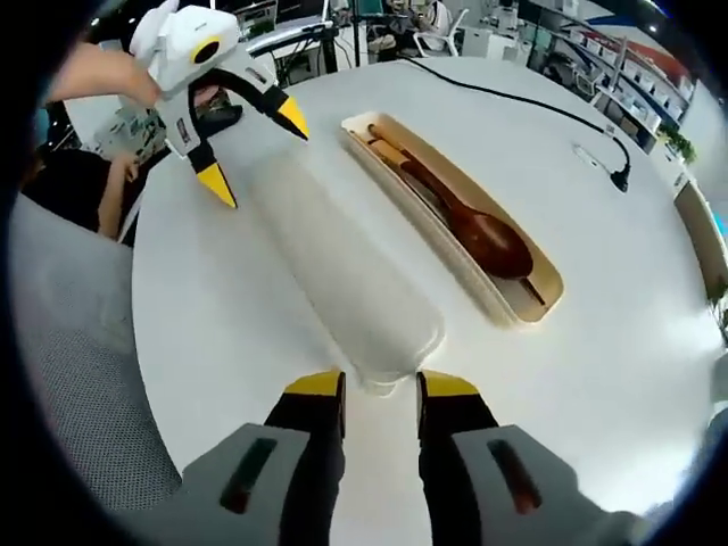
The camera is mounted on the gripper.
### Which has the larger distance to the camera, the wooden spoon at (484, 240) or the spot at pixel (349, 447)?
wooden spoon at (484, 240)

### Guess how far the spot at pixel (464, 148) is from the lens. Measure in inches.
8.9

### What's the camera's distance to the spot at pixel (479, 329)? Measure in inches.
5.5

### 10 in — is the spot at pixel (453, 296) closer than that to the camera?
Yes.

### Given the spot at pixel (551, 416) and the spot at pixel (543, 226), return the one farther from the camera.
spot at pixel (543, 226)

